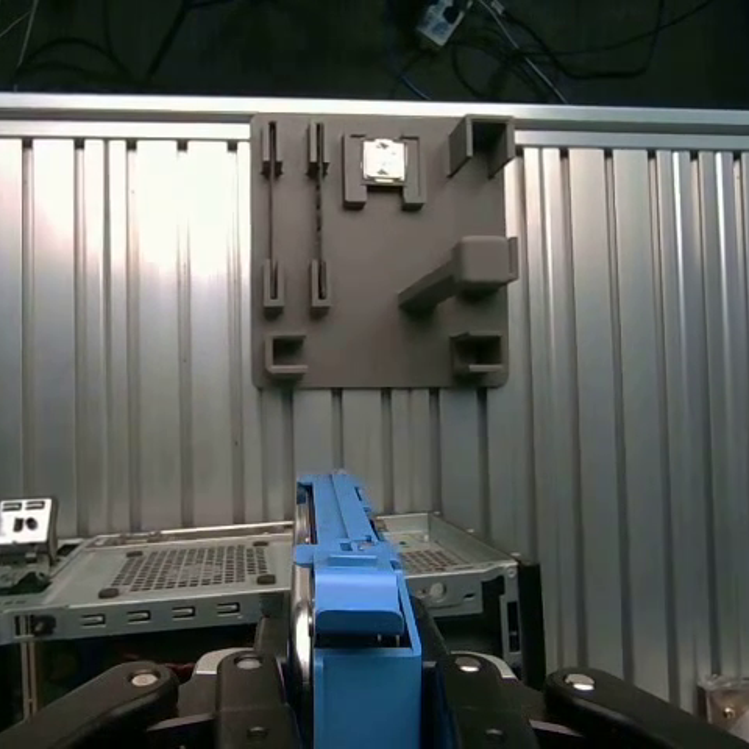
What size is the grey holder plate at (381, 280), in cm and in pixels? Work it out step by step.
Actual span ≈ 21.5 cm
Opposite edges: (383, 386), (385, 118)
Apparent span = √((385 - 383)² + (386 - 118)²) = 268 px
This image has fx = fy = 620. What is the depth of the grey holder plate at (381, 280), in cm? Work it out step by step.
Depth = focal length × actual span / apparent span = 620 × 21.5 / 268 = 49.7 cm
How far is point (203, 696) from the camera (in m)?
0.107
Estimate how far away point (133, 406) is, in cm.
47.7
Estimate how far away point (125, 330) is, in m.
0.479
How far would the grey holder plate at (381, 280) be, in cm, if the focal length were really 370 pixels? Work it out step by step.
Depth = focal length × actual span / apparent span = 370 × 21.5 / 268 = 29.7 cm
